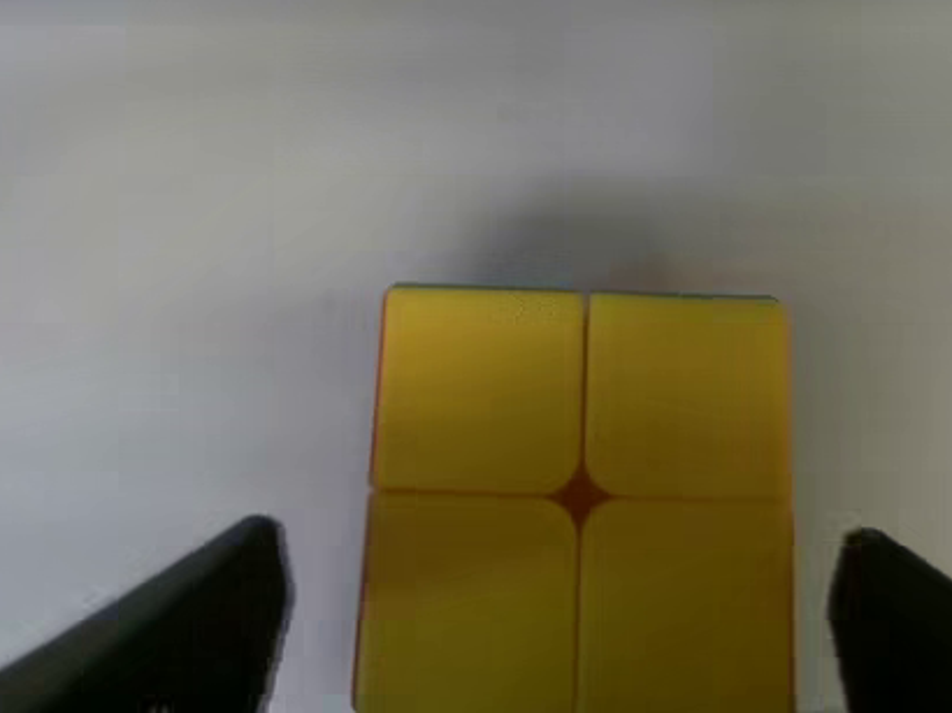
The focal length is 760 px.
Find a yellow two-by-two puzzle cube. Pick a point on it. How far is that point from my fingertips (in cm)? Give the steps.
Where the fingertips would meet: at (562, 536), depth ≈ 9.9 cm
Yellow two-by-two puzzle cube: at (577, 565), depth ≈ 8.9 cm
Forward = object depth - fingertip depth = 8.9 - 9.9 = -1.0 cm
Right of the fingertips ≈ 0.2 cm
Down from the fingertips ≈ 0.0 cm
Distance = √(forward² + right² + down²) = √((-1.0)² + 0.2² + 0.0²) = 1.0 cm
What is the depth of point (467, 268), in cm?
14.8
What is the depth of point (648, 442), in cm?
9.2
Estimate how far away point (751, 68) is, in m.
0.159
